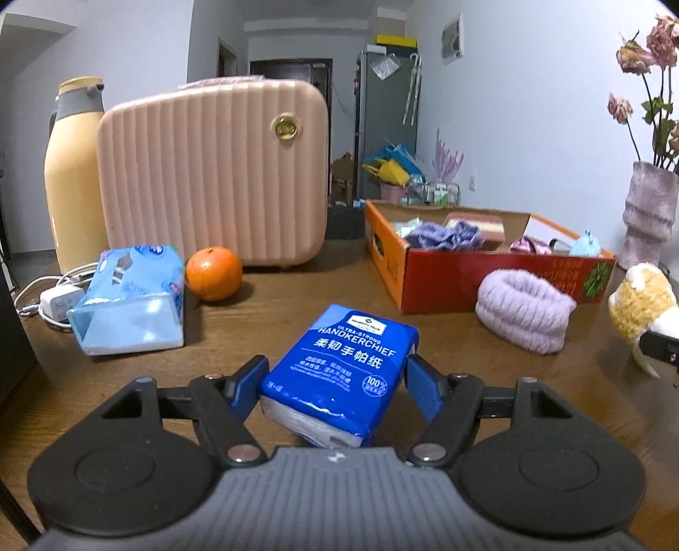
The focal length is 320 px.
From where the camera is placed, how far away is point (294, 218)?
1.191 ft

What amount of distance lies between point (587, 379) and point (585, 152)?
102.6cm

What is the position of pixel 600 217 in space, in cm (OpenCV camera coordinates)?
(87.2, -21.9, 76.8)

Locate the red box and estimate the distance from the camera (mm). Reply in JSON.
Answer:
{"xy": [488, 271], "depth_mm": 295}

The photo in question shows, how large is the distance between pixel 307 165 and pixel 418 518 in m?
0.346

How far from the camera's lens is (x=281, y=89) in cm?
29.6

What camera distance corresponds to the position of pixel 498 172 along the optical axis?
141.6 centimetres

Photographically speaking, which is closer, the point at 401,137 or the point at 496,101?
the point at 496,101

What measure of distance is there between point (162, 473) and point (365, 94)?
3024 mm

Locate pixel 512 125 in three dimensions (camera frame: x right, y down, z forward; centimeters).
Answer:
(84.4, -76.9, 123.2)

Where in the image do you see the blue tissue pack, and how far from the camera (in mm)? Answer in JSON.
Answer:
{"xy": [340, 373], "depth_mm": 129}

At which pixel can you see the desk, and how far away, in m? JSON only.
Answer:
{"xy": [297, 296], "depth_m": 0.344}

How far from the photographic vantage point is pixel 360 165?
277.7 centimetres

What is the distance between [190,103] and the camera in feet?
0.943

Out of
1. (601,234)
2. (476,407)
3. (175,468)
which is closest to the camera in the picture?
(175,468)

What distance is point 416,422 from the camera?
7.51 inches

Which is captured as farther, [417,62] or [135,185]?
[417,62]

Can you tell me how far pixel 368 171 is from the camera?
8.726 ft

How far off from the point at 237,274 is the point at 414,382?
9.72 inches

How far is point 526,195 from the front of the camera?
1.204 meters
